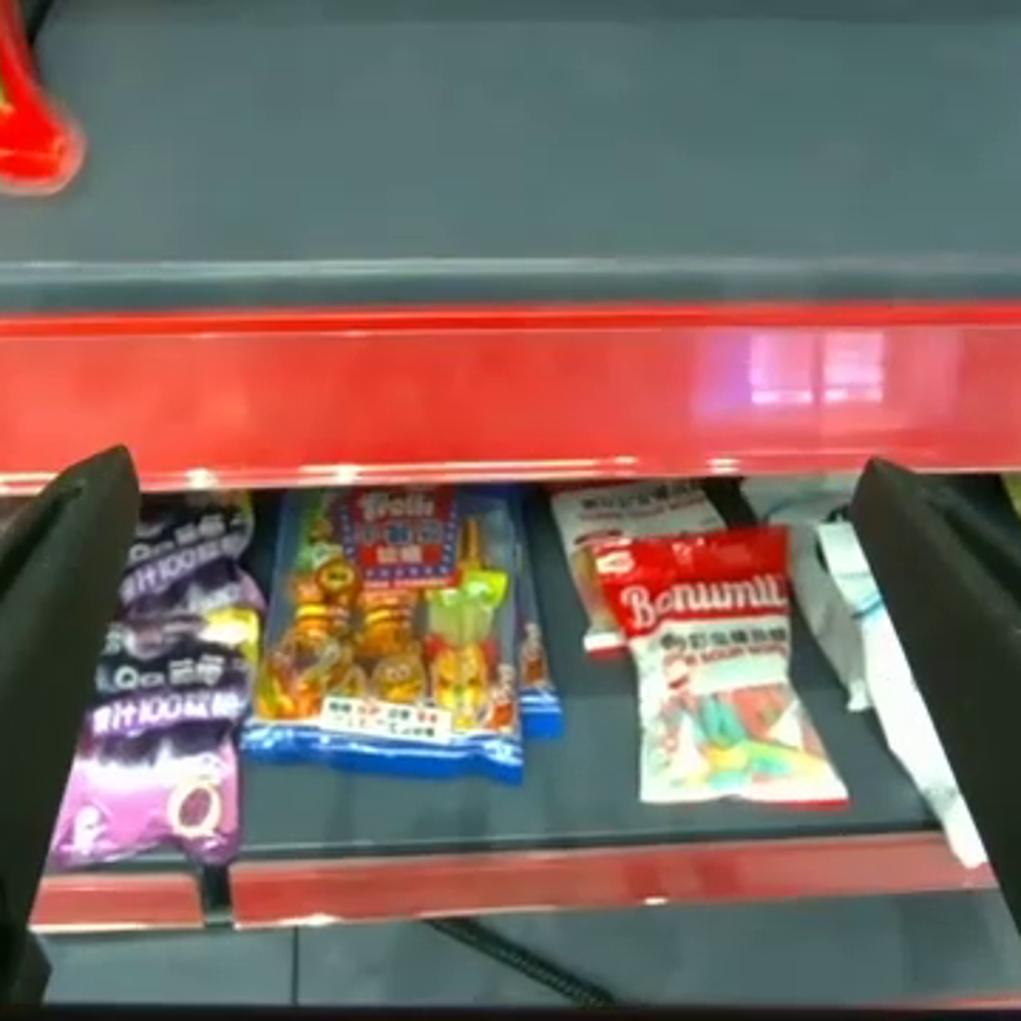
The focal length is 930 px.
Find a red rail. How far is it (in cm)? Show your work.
Location: (435, 384)
Opposite edges: (639, 310), (641, 474)
Size in the image = sqrt((641 - 639)^2 + (474 - 310)^2) = 164 px
Physical size: about 3.8 cm
Distance = focal length * physical size / size in the image = 930 * 3.8 / 164 = 21.5 cm
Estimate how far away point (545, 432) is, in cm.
21.0
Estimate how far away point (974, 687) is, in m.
0.100
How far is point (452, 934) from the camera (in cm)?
84.3
